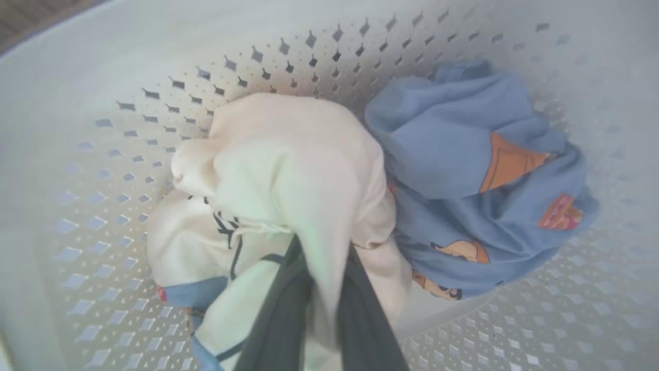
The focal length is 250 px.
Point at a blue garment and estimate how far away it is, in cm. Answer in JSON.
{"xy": [463, 206], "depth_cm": 13.2}
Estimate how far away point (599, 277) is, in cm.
14.3
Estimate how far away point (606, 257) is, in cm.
14.0
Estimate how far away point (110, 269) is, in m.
0.125
